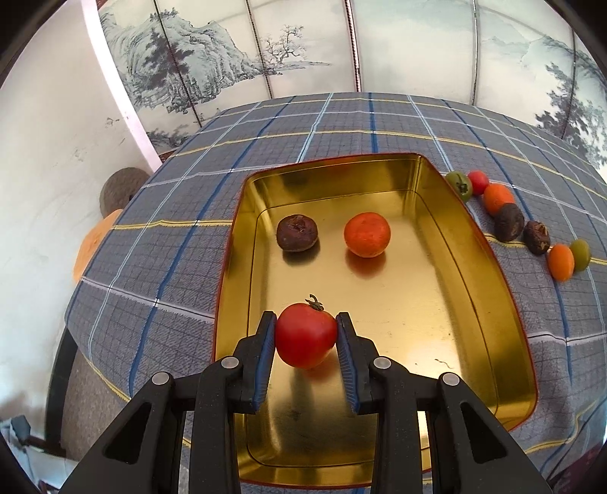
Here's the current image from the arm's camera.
Give me the range from the camera to the spot at pixel <415, 295>. Answer in a sentence.
The spot at pixel <415, 295> sits about 16.2 centimetres away.
7 centimetres: is the spot at pixel <455, 215> farther than that from the camera?
Yep.
Determine whether the spot at pixel <366, 352> is positioned at a distance of less than 6 centimetres from the camera.
Nope.
From the spot at pixel <366, 352>, how far is the spot at pixel <380, 94>? Tell me briefly.
Just about 63.1 centimetres.
Tell me if the spot at pixel <181, 279> is beyond 39 centimetres from the camera.
Nope.
Any idea how far the spot at pixel <455, 215> is from the spot at pixel <130, 288>? Tell me briefly.
Roughly 33.7 centimetres.
